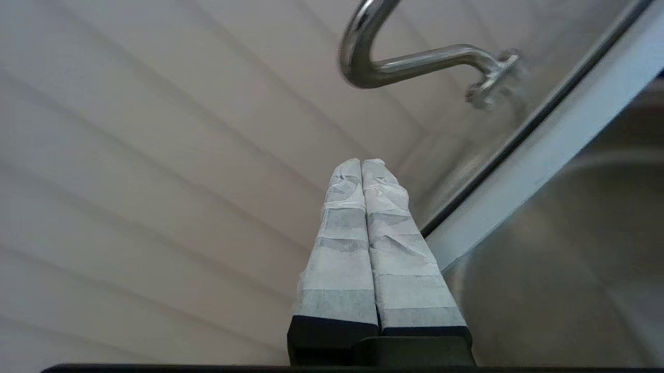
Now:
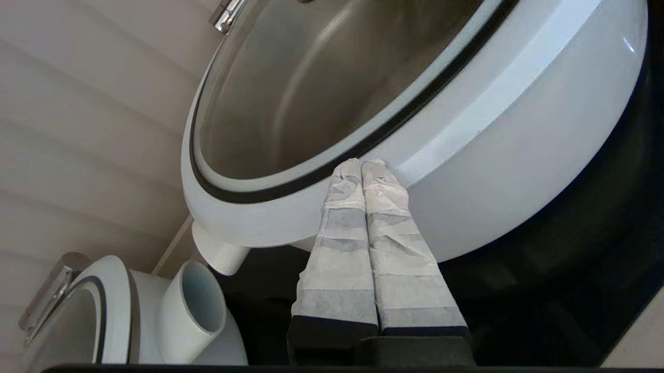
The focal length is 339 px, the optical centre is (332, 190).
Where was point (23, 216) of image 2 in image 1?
[220, 349]
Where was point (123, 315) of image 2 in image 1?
out of view
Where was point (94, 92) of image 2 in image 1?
[295, 249]
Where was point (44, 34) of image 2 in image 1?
[273, 211]
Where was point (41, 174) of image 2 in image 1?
[241, 315]
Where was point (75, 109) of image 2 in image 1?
[278, 263]
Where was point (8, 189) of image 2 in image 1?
[217, 328]
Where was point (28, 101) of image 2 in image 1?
[249, 260]
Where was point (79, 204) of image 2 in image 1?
[260, 338]
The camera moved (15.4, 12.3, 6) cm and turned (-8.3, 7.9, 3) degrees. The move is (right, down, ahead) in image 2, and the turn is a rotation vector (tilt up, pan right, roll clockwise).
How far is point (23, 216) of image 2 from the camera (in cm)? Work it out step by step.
Same point in image 1: (220, 349)
Lens distortion: small
Corrected for the turn = (220, 349) rotated by (8.3, -7.9, -3) degrees = (181, 306)
Parallax in x = 181 - 23 = 158 px
Pixels from centre = 181 - 332 = -151 px
Depth = (focal length · move right - pixels from centre · move ahead) / parallax = (339 · 15.4 - (-151) · 6) / 158 = (5220.6 - (-906)) / 158 = 6126.6 / 158 = 38.8 cm
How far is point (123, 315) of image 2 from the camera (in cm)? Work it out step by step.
Same point in image 1: out of view, so can't triangulate
Estimated depth ≈ 25.8 cm
